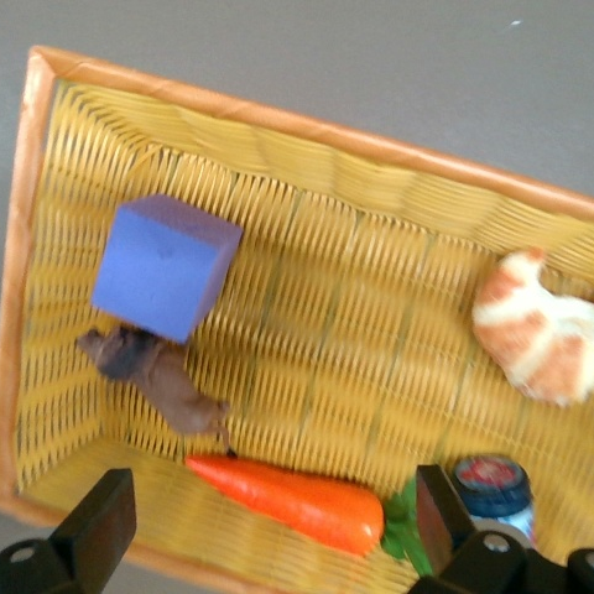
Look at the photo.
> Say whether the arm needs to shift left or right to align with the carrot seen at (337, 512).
Right.
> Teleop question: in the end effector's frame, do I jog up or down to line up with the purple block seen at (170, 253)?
Up.
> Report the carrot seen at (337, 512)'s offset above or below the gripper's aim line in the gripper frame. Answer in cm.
Down: 9.8 cm.
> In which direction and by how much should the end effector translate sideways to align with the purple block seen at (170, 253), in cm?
Left: 6.3 cm.
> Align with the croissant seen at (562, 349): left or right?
Right.
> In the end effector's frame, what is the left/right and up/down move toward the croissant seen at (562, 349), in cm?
Right: 14.9 cm, up: 2.1 cm.
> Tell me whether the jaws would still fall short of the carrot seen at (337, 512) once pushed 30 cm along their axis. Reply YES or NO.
NO.
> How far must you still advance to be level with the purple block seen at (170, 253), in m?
~0.106 m.
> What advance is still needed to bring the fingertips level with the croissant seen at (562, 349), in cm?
~9.5 cm.
